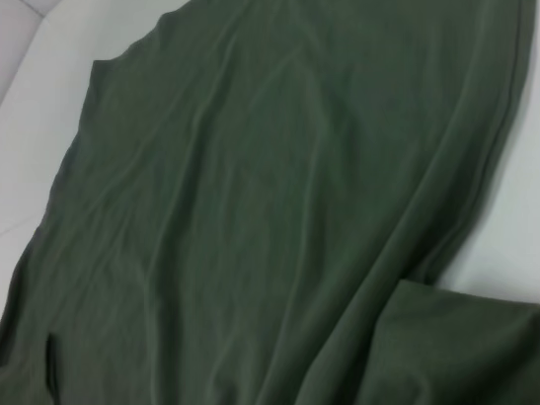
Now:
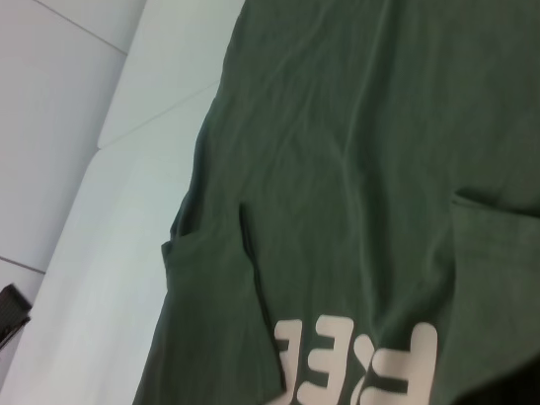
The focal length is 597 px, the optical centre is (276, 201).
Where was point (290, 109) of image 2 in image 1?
[107, 236]
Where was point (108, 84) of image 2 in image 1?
out of view
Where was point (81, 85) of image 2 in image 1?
out of view
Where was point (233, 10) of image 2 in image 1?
[67, 140]
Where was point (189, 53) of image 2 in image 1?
[21, 181]
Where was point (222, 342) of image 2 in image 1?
out of view
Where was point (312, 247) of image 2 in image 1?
[111, 377]
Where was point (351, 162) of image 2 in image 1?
[152, 288]
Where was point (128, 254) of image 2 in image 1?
out of view
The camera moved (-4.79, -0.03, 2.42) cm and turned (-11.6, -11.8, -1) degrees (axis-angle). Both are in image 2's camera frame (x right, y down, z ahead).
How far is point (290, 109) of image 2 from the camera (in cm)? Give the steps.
In image 1: (107, 236)
Lens distortion: small
Corrected for the turn = (107, 236) rotated by (11.6, 11.8, 1) degrees = (234, 113)
Shift in x = 234 - 290 = -56 px
Pixels from centre = 234 - 276 = -42 px
Depth = (focal length · move right - pixels from centre · move ahead) / shift = (597 · (-4.79) - (-42) · 2.42) / (-56) = (-2859.63 - (-101.64)) / (-56) = -2757.99 / (-56) = 49.2 cm
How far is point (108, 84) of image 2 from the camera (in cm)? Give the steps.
In image 1: out of view, so can't triangulate
Estimated depth ≈ 102.3 cm
